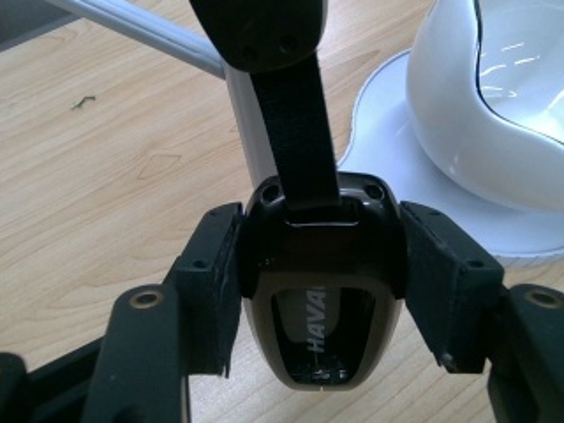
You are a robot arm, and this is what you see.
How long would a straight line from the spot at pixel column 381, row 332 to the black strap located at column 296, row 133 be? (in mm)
The estimated distance from the black strap located at column 296, row 133 to the spot at pixel column 381, row 332 is 55 mm.
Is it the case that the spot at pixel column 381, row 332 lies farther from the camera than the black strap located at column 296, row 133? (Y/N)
Y
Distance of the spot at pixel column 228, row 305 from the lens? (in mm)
The camera's distance to the spot at pixel column 228, row 305 comes out to 81 mm.
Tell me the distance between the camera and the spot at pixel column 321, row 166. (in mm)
Measured from the camera, the spot at pixel column 321, row 166 is 78 mm away.
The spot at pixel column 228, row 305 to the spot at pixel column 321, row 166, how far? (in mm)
Measured point to point, the spot at pixel column 228, row 305 and the spot at pixel column 321, row 166 are 35 mm apart.
